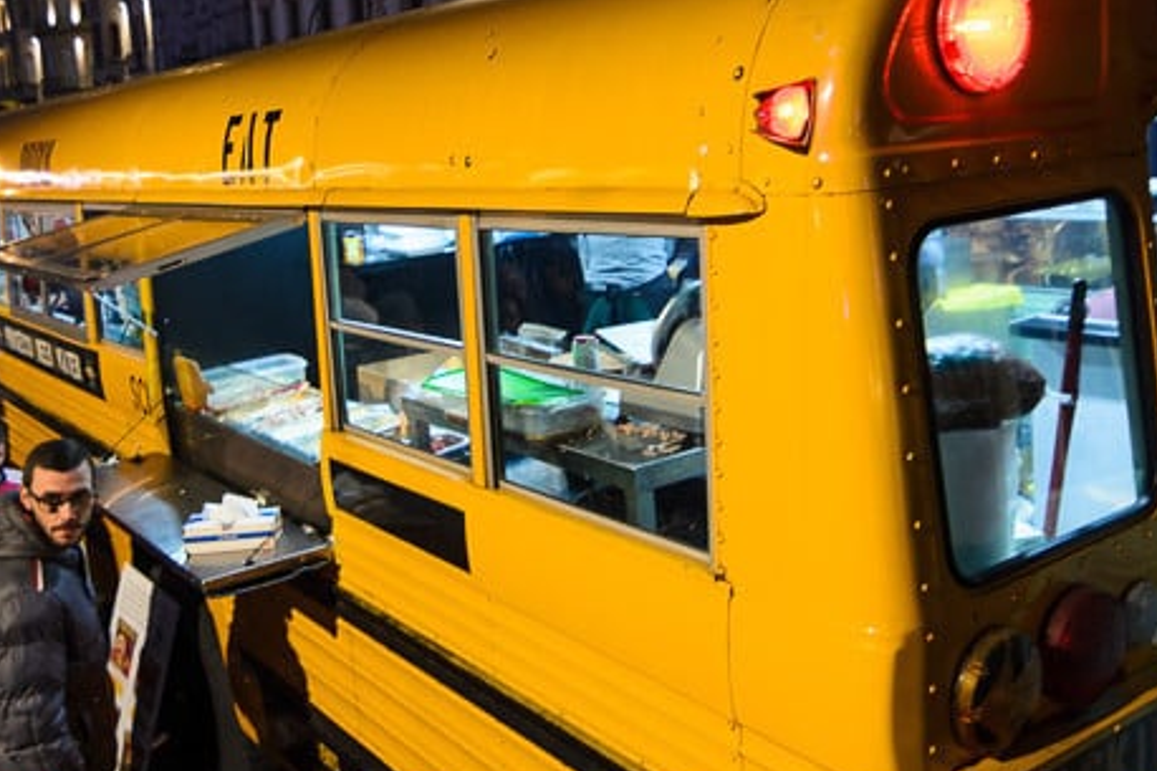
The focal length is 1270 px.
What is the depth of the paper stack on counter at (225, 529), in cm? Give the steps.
Edge pixels: (182, 527), (281, 520)
Physical size ≈ 31.0 cm
Size in the image = √((281 - 182)² + (527 - 520)²) = 99 px
Depth = focal length · physical size / size in the image = 1270 · 31.0 / 99 = 397.7 cm
